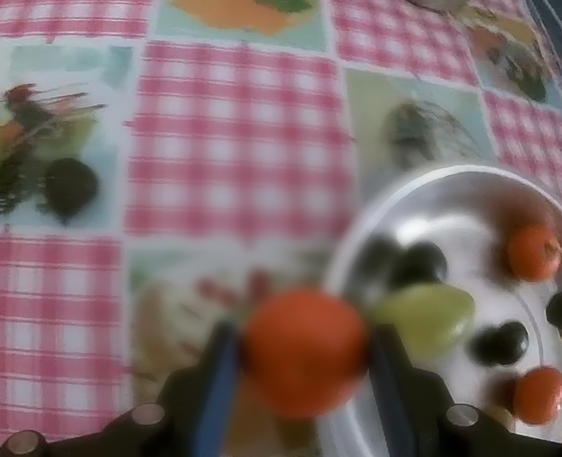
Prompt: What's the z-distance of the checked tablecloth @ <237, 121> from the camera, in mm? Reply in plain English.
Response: The camera is 227 millimeters from the checked tablecloth @ <237, 121>.

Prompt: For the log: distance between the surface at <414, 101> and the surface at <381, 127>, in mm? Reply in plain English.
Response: Close to 38 millimeters.

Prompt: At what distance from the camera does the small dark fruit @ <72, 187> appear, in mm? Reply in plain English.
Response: Looks like 176 millimeters.

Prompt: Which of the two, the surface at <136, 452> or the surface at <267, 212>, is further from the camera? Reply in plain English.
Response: That would be the surface at <267, 212>.

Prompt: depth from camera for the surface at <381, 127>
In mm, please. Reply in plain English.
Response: Approximately 253 millimeters.

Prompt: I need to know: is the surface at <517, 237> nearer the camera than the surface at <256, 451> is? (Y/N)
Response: N

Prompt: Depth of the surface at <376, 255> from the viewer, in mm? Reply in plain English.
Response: Close to 212 millimeters.

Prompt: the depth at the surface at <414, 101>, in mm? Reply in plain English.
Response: I'd estimate 268 millimeters.

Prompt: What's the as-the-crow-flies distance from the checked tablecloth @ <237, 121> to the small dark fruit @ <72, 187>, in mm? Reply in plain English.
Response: ~96 millimeters

